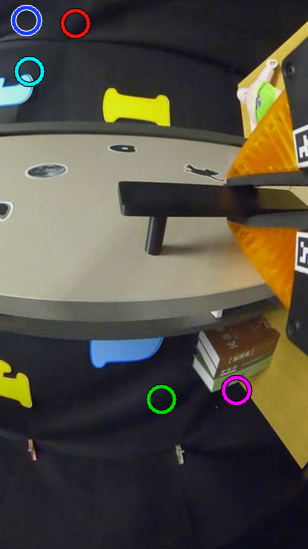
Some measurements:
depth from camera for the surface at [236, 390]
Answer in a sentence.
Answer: The surface at [236, 390] is at a depth of 119.4 centimeters.
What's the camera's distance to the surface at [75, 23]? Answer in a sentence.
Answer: Looking through the camera, the surface at [75, 23] is about 66.7 centimeters away.
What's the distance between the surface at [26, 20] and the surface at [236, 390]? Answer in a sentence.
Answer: The estimated distance from the surface at [236, 390] to the surface at [26, 20] is 213.2 centimeters.
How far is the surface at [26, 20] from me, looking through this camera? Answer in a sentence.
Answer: Seen from the camera, the surface at [26, 20] lies at a depth of 56.6 centimeters.
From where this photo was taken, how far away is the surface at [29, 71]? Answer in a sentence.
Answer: The surface at [29, 71] lies at roughly 75.2 centimeters from the camera.
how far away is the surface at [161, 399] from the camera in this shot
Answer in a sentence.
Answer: The surface at [161, 399] sits 106.8 centimeters from the camera.
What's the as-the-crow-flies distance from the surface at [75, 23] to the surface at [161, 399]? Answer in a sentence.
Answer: The distance from the surface at [75, 23] to the surface at [161, 399] is 172.8 centimeters.
